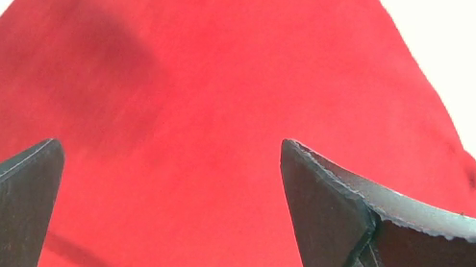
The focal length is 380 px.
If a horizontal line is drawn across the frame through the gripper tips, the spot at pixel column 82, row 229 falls below it.
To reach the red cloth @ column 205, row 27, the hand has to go right.
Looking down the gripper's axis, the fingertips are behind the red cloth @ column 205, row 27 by 9.6 cm.
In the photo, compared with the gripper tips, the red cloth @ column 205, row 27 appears higher.
